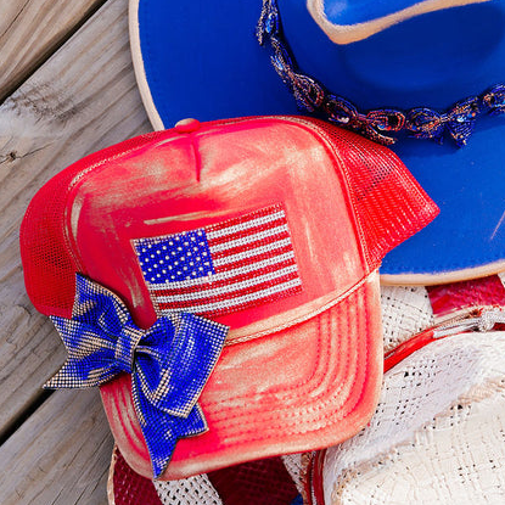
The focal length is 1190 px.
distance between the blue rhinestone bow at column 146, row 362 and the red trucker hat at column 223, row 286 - 6.5 cm
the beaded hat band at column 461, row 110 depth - 71.1 cm
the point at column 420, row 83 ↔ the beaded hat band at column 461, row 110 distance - 3.9 cm
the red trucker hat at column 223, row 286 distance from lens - 68.2 cm
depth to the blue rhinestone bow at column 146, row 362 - 69.4 cm
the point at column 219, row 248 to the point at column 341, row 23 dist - 14.5 cm
